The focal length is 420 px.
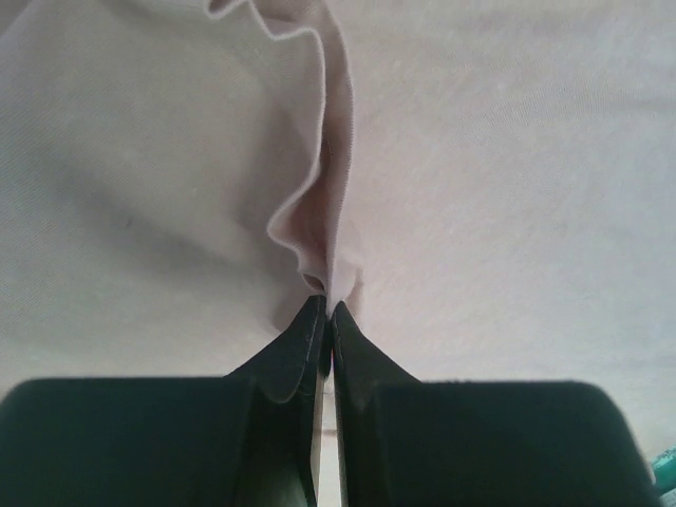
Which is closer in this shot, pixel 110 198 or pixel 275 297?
pixel 110 198

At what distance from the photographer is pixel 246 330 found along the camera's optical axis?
173 millimetres

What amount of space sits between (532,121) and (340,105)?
0.08 meters

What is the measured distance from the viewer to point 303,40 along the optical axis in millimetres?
114

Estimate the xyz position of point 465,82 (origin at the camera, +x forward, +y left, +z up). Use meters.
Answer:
(0.136, -0.045, 0.058)

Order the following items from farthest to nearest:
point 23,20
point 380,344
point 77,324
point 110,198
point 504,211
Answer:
point 380,344, point 504,211, point 77,324, point 110,198, point 23,20

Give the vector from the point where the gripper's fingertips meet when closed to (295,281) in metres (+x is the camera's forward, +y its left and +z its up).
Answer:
(0.015, 0.012, 0.008)

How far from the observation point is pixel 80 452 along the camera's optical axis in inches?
1.21

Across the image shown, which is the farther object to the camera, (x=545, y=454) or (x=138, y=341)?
(x=138, y=341)

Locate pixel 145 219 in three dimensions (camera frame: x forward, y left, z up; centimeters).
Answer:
(13.3, 5.9, 1.2)

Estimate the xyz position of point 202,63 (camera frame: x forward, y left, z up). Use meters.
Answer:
(0.112, 0.035, 0.053)

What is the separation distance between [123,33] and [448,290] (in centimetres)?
15.7

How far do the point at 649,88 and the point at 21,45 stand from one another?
207 millimetres

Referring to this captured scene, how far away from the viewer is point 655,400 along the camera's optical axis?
34.3cm

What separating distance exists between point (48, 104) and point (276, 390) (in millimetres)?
98

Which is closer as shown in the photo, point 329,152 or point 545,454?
point 545,454

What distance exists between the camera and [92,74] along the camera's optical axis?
0.11 metres

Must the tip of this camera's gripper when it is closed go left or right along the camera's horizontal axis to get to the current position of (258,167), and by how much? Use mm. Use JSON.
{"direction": "left", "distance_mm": 22}

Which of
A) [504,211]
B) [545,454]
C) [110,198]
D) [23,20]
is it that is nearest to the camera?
[545,454]

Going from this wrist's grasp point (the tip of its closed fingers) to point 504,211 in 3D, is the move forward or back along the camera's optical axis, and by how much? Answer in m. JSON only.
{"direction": "forward", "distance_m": 0.024}

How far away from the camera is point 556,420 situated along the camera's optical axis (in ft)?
0.10

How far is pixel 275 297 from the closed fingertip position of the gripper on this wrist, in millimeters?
27

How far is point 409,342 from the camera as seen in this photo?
0.678ft

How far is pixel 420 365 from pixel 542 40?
0.16m

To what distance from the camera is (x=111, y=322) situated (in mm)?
152

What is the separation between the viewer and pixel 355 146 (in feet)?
0.45
